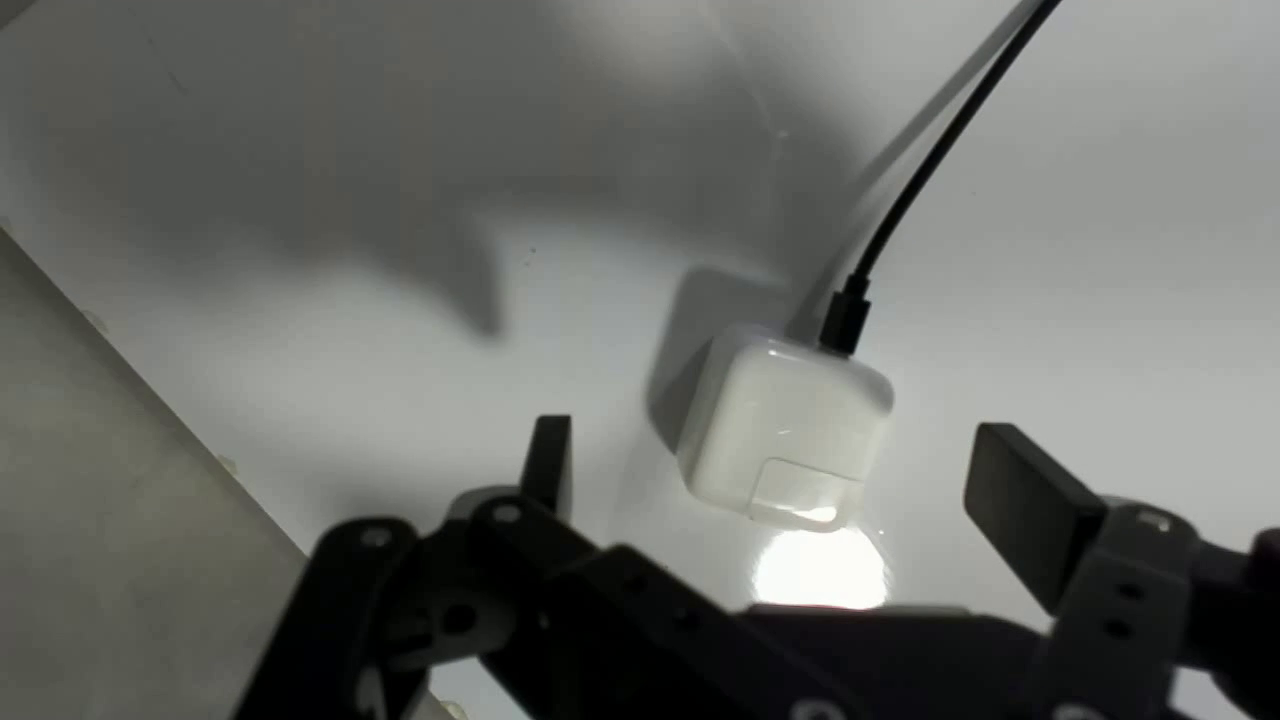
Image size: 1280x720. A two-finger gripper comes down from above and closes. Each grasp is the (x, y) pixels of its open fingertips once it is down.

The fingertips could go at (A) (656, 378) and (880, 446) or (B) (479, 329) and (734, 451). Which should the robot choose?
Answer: A

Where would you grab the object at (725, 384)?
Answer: [[629, 385], [904, 444]]

